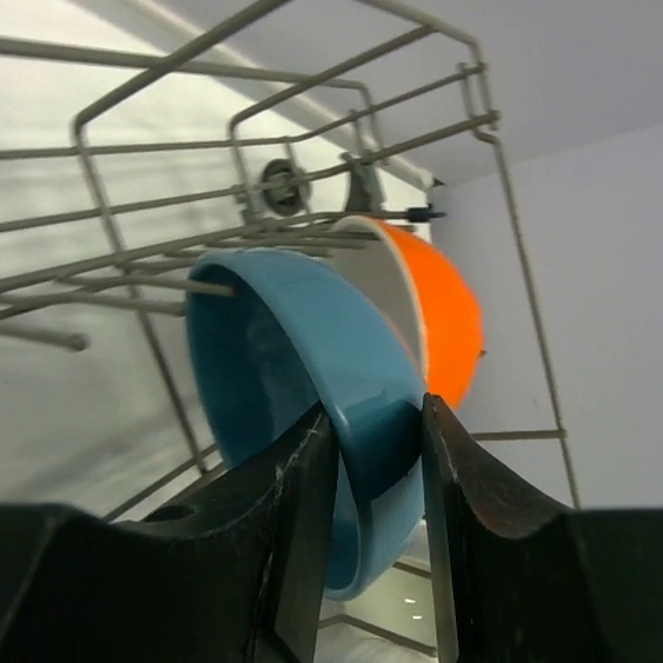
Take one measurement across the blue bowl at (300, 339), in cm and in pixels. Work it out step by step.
Real size: about 10.2 cm
Opposite edges: (203, 256), (412, 529)
Size in the image = sqrt((412 - 203)^2 + (529 - 256)^2) = 344 px
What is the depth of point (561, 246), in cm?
56.4
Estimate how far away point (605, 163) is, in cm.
54.5
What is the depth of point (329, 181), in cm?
43.0
